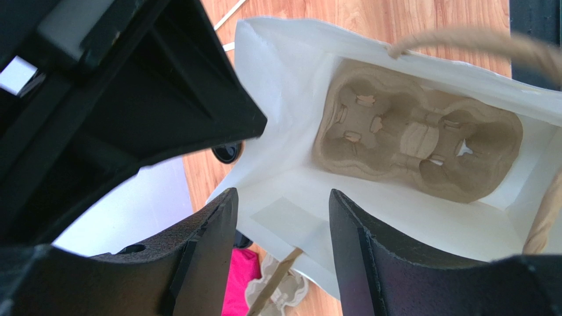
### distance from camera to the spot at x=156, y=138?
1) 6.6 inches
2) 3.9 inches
2

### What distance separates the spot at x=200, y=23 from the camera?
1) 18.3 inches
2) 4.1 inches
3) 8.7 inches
2

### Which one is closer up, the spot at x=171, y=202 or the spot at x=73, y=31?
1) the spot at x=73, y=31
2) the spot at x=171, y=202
1

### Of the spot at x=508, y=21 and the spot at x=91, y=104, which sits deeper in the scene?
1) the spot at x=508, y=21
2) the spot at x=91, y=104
1

